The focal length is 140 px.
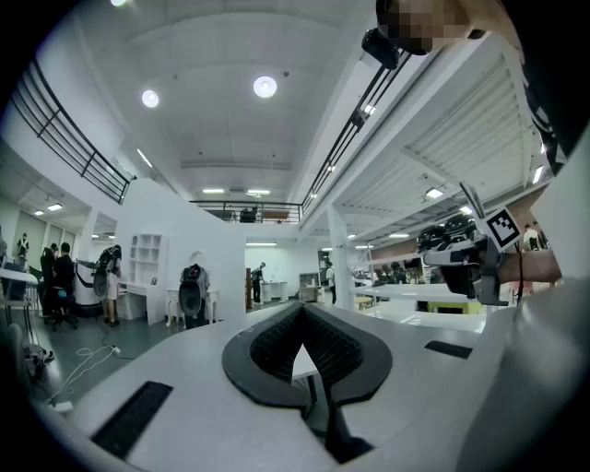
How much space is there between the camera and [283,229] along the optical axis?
513.7 cm

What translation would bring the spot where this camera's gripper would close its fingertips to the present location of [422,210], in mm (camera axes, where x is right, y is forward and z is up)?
(1316, 1075, 308)

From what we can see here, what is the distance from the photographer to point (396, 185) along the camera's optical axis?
254.5 cm

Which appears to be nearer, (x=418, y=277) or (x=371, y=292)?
(x=371, y=292)

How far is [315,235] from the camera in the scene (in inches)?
206.87

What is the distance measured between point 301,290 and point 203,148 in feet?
24.03

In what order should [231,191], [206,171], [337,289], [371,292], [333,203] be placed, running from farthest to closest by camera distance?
1. [231,191]
2. [206,171]
3. [333,203]
4. [337,289]
5. [371,292]

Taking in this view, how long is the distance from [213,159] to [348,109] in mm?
5819

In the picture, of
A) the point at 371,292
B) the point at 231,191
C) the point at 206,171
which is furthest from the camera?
the point at 231,191

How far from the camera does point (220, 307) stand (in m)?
2.55

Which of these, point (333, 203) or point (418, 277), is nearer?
point (333, 203)

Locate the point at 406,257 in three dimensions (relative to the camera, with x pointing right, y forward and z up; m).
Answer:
(1.154, 1.268, -0.249)

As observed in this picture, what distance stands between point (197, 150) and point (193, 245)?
4.72m

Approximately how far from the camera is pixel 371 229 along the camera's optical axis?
6.047 ft

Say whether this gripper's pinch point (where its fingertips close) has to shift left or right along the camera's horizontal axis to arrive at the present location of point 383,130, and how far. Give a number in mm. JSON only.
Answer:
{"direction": "right", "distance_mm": 1038}

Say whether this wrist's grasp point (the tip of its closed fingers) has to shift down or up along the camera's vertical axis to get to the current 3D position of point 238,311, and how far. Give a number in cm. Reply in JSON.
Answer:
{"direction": "down", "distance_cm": 160.4}

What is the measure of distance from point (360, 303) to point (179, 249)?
411.4 cm

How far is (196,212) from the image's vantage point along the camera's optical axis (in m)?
2.94

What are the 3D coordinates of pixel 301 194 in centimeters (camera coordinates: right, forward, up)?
(19.1, 727.3, 216.5)

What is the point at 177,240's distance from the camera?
263.6 centimetres

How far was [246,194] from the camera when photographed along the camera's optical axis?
7.87 meters

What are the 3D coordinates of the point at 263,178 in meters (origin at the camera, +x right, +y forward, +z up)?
(-1.894, 7.097, 3.032)

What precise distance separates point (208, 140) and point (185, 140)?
99.1 cm

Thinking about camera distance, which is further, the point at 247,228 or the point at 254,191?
the point at 254,191

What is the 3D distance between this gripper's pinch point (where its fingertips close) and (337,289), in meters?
2.57

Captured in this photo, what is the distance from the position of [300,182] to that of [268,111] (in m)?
3.27

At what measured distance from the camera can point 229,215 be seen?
16.277ft
